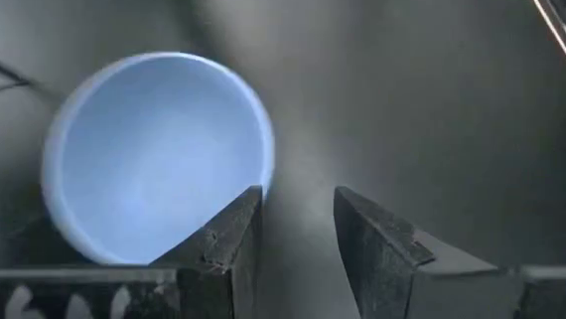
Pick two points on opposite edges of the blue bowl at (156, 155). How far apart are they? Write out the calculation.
Real size ≈ 15.7 cm
Edge pixels: (49, 211), (252, 91)
Apparent size = sqrt((252 - 49)^2 + (211 - 91)^2) = 236 px
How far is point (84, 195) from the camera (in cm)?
22.4
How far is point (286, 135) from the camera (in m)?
0.299
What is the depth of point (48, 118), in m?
0.299
